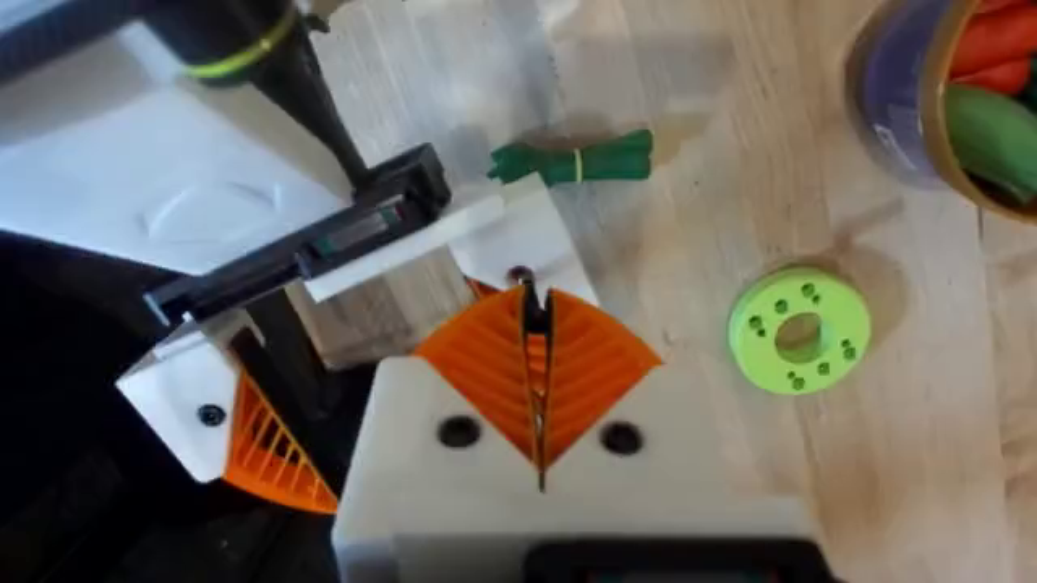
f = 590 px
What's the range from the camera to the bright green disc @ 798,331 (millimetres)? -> 406
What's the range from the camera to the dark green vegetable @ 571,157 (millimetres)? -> 349
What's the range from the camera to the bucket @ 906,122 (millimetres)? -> 289
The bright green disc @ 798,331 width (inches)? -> 3.4
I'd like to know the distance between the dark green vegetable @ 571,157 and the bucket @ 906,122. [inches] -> 6.7
